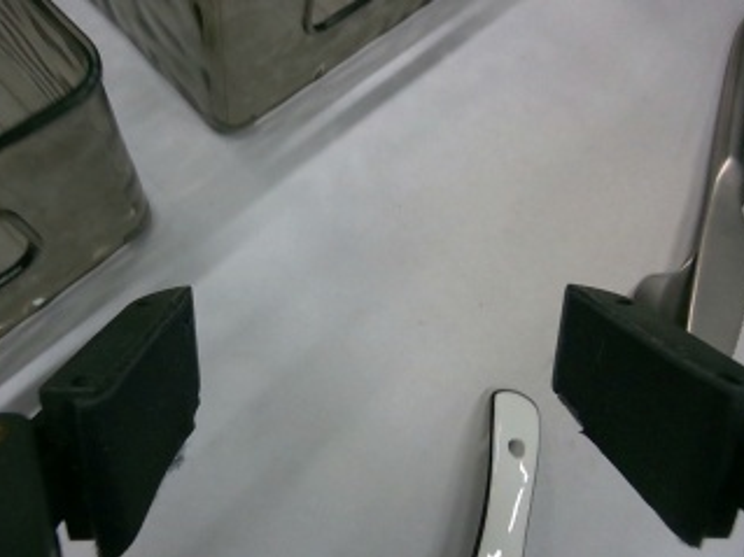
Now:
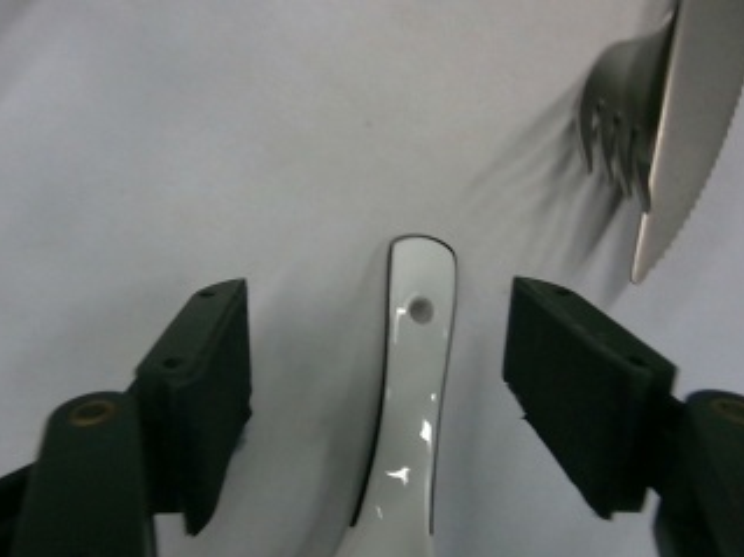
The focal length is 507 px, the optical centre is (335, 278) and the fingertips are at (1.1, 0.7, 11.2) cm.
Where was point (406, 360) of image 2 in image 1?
[504, 485]
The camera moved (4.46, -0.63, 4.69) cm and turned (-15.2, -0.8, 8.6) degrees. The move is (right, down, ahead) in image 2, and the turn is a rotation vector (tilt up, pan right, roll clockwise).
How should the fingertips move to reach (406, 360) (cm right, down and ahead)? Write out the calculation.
Same point in image 1: (504, 485)
Lens distortion: small
Without the rotation = (504, 485) rotated by (15.2, 0.8, -8.6) degrees = (519, 316)
Parallax in x = 519 - 406 = 113 px
Pixels from centre = 519 - 335 = 184 px
Depth = (focal length · move right - pixels from centre · move ahead) / parallax = (507 · 4.46 - 184 · 4.69) / 113 = (2261.22 - 862.96) / 113 = 1398.26 / 113 = 12.4 cm
Right of the camera = (x - centre x) · depth / focal length = (406 - 335) · 12.4 / 507 = 1.7 cm
Down from the camera = (y - centre y) · depth / focal length = (360 - 278) · 12.4 / 507 = 2.0 cm
From the fingertips = (right, down, depth) - fingertips = (1.7, 2.0, 12.4) - (1.1, 0.7, 11.2) = (0.6, 1.3, 1.2) cm
Between the fingers? maybe
